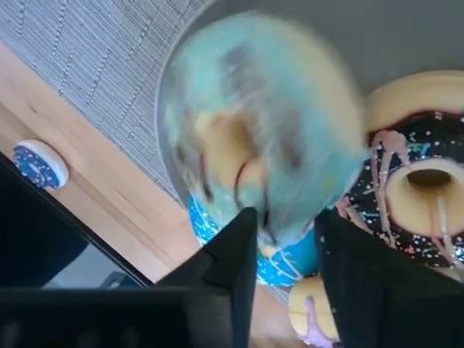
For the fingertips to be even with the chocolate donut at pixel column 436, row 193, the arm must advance 7 mm.
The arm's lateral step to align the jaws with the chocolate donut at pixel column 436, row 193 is 53 mm right.
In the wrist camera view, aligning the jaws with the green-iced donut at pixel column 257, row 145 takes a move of 11 mm left and 30 mm up.
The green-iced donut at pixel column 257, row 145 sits 100 mm from the camera.
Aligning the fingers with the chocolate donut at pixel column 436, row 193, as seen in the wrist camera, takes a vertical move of 10 mm up.
